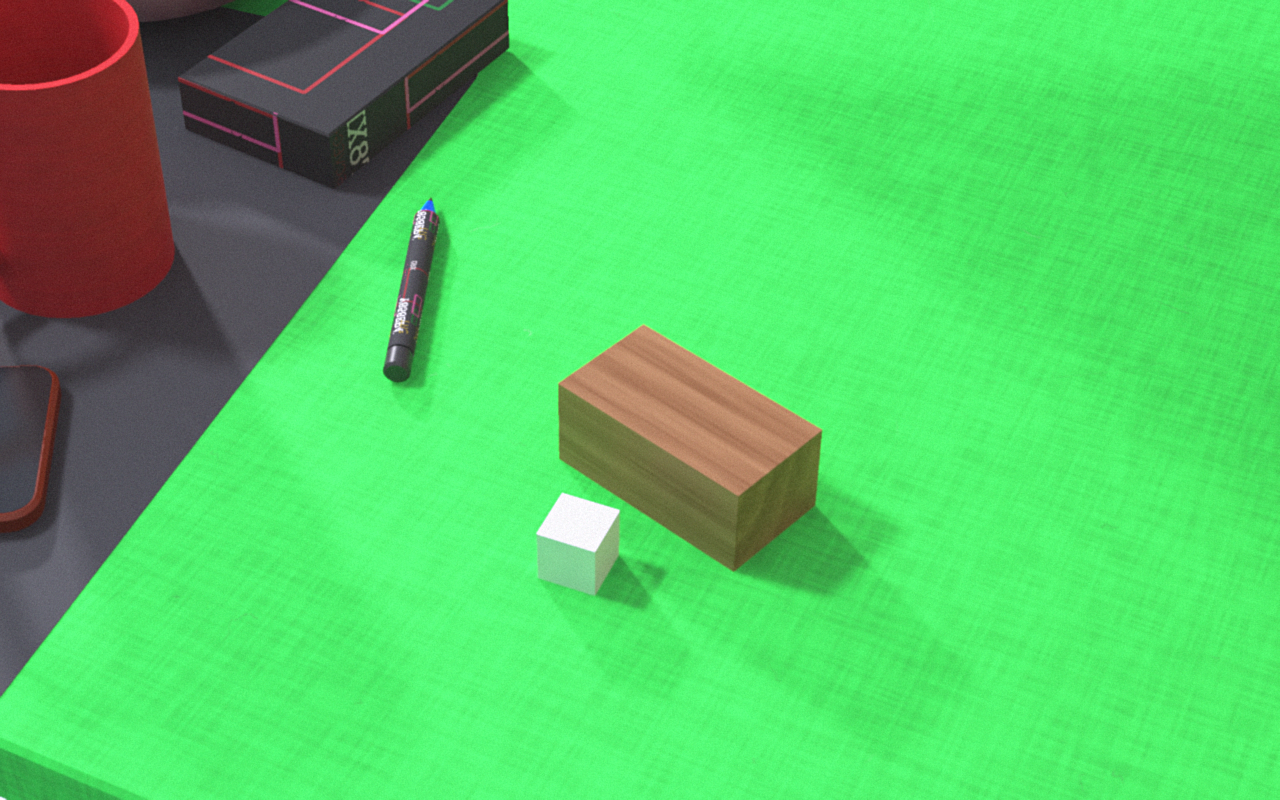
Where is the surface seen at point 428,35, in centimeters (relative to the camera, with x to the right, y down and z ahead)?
(-8.3, -14.3, 85.3)

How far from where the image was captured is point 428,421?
2.372 ft

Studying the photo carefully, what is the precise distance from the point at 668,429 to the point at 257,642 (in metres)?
0.141

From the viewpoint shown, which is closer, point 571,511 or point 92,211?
point 571,511

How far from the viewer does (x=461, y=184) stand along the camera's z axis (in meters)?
0.823

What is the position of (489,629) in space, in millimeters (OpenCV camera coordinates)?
(-45, 69, 654)

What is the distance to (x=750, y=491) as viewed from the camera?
0.656 meters

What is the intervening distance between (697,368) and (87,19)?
0.818ft

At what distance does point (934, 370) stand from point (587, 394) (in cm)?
13.3

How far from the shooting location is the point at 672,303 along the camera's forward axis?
0.772 m

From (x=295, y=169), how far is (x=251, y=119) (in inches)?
0.98

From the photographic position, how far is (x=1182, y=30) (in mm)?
913

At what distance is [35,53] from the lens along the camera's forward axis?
29.96 inches

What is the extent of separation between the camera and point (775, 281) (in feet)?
2.565

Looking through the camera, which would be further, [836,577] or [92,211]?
[92,211]

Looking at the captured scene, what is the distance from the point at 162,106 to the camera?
85.9 centimetres
